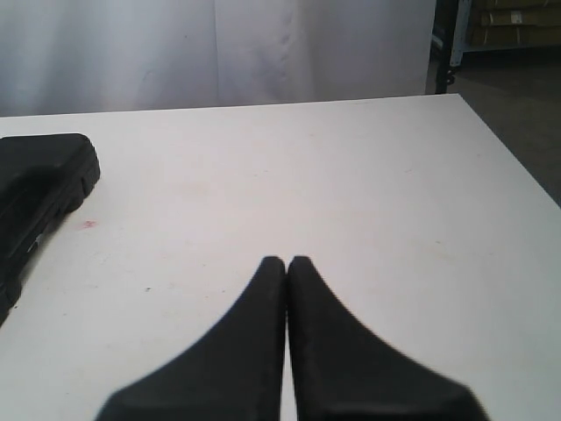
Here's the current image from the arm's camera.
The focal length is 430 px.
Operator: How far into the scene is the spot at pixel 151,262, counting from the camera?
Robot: ~39.4 centimetres
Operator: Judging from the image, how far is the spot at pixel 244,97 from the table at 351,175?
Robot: ~38.6 centimetres
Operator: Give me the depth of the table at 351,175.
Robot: ~49.8 centimetres
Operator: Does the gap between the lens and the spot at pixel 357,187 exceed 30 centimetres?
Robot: Yes
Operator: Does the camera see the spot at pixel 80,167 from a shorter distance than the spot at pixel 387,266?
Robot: No
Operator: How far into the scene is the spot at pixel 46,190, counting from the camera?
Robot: ~43.3 centimetres
